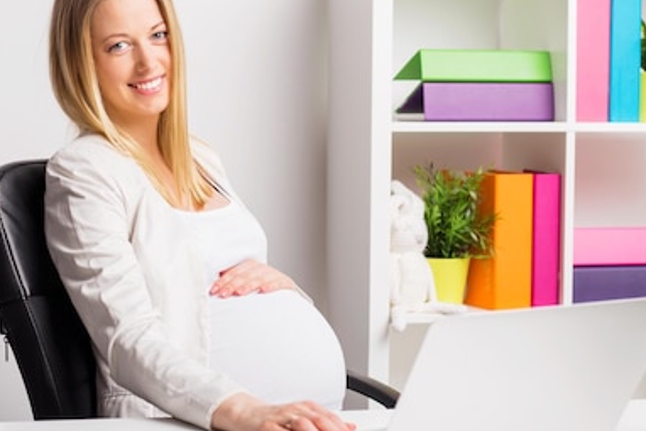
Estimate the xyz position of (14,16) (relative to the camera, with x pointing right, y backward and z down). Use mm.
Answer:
(-681, -2831, -440)

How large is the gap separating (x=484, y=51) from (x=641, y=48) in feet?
1.33

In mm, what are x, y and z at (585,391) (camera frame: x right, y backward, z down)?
(279, -1384, 187)

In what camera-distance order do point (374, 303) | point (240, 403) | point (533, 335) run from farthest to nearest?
point (374, 303)
point (240, 403)
point (533, 335)

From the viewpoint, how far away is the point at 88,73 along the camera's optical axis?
2087 millimetres

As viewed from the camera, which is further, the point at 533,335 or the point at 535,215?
the point at 535,215

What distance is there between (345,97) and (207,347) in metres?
0.99

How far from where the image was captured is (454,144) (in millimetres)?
3114

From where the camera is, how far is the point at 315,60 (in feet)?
9.87

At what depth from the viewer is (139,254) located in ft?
6.52

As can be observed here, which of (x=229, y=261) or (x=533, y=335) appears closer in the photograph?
(x=533, y=335)

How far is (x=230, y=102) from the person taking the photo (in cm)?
298

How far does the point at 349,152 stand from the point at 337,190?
0.13 m

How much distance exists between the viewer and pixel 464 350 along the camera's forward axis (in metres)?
1.25

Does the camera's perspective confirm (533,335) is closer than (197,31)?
Yes

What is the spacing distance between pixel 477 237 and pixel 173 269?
3.41ft

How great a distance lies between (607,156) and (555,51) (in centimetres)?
48

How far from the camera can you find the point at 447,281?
287cm

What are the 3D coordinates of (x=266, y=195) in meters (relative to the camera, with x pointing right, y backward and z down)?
(-0.13, -3.03, -0.05)

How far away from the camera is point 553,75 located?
2863 millimetres

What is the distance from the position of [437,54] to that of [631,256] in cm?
64

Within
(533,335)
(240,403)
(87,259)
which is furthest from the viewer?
(87,259)

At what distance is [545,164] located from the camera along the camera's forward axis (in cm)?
293
